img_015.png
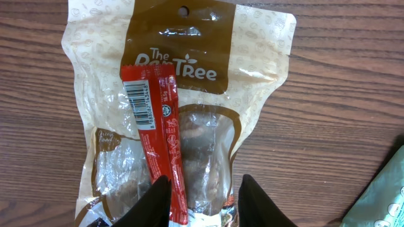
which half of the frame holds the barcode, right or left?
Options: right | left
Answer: left
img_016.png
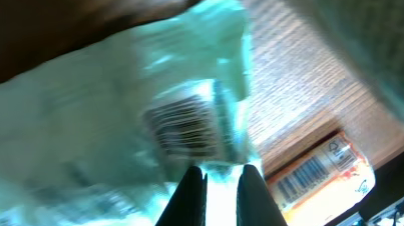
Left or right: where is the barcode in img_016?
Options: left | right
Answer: right
